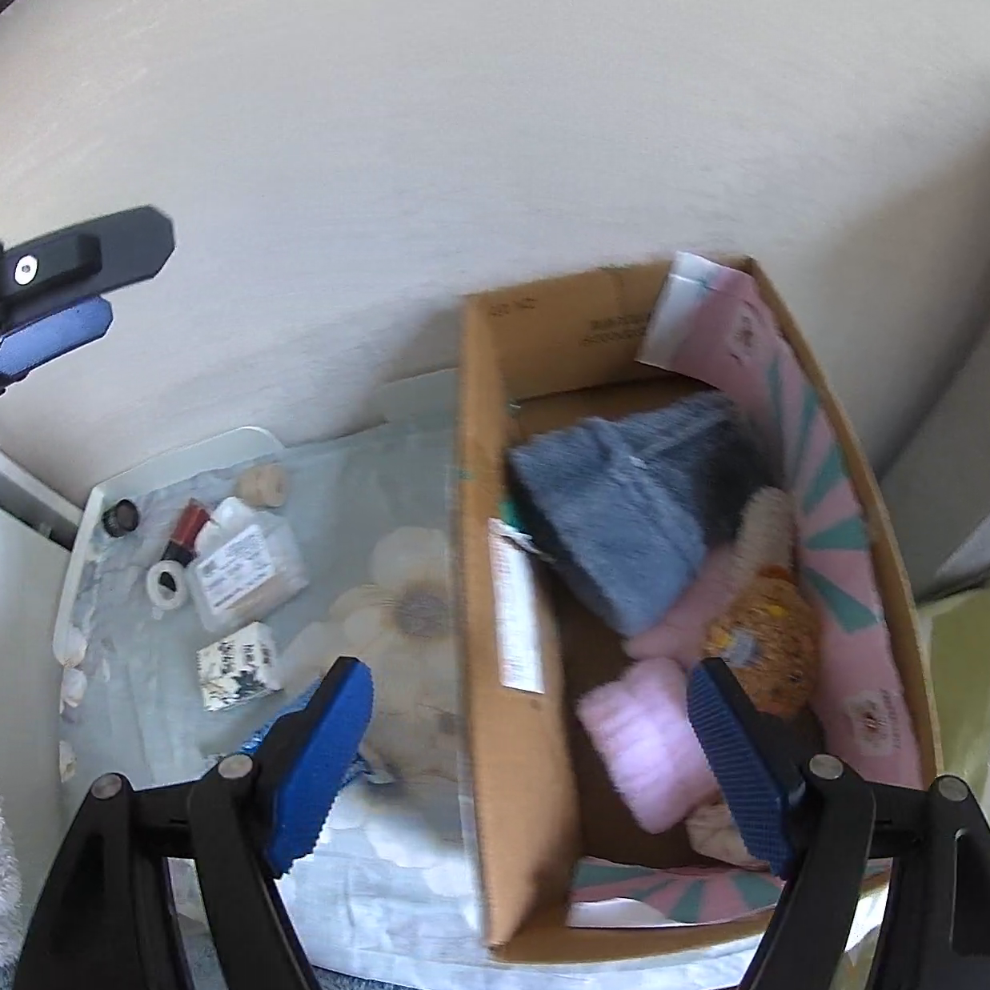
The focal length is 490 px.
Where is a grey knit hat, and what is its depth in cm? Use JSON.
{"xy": [629, 500], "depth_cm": 19.2}
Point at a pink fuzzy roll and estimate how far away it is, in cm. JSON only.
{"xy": [634, 717], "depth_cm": 18.2}
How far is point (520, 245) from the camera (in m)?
0.213
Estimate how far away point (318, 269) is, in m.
0.211
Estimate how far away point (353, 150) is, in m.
0.156
